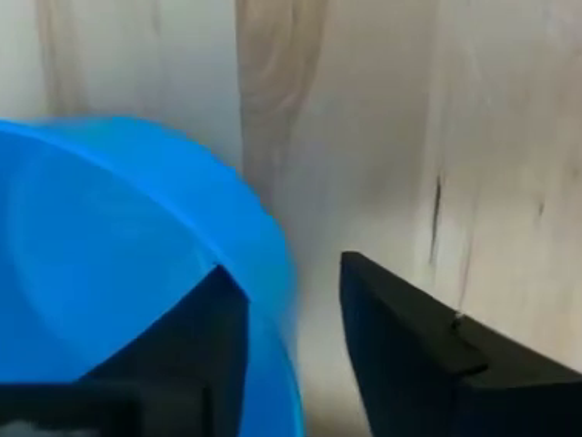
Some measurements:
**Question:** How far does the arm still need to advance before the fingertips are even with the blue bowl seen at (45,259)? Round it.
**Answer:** Roughly 5 cm.

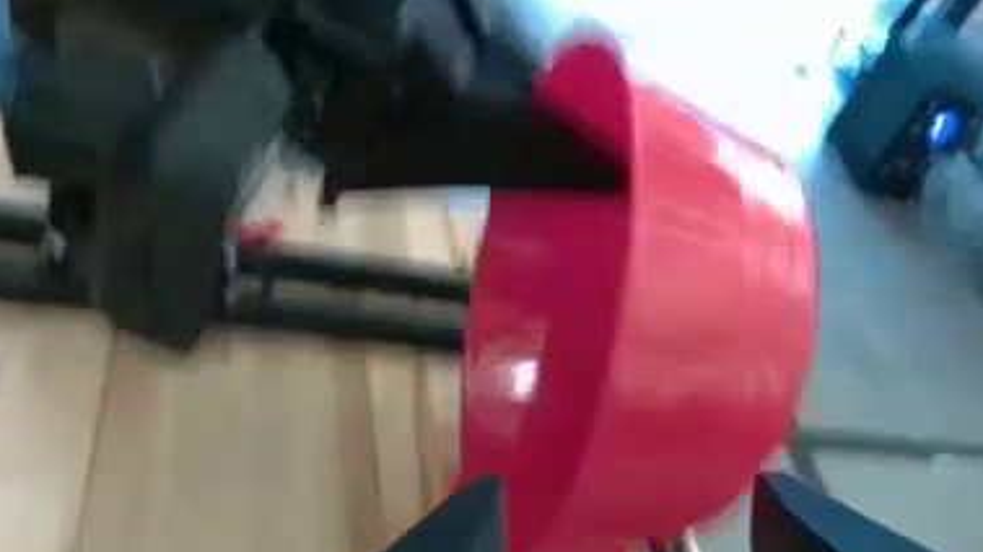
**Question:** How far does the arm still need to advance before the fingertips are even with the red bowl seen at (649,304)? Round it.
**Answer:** Roughly 8 cm.

